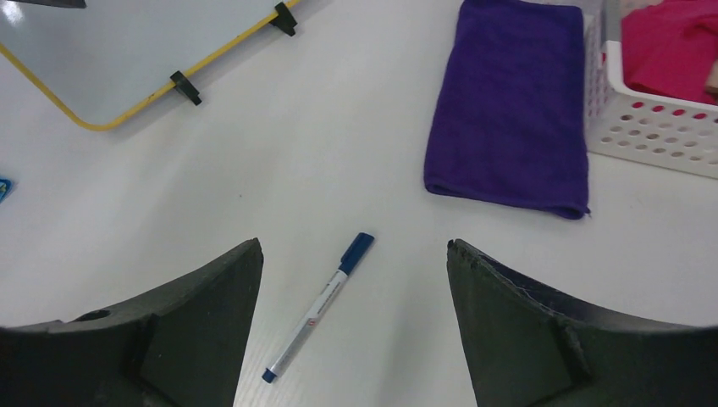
end effector lateral offset to the marker @ (317,305) (millimetres; positive means right) = -30
gripper advance needed to reach the marker @ (317,305) (millimetres) = 41
